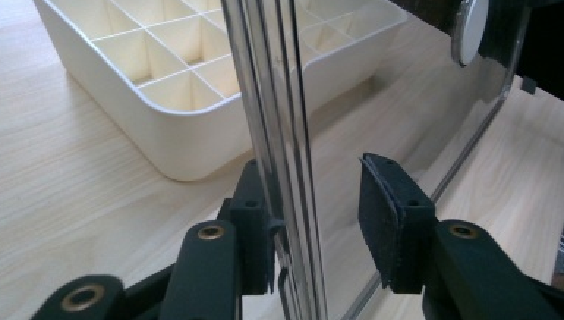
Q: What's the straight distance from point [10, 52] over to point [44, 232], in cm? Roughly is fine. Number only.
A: 19
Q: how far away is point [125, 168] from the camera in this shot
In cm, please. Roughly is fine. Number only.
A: 23
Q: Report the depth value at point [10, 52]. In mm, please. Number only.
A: 281
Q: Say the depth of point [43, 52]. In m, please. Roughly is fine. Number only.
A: 0.29
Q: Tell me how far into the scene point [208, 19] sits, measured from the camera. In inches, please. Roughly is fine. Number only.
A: 11
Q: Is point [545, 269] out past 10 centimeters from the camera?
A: Yes.
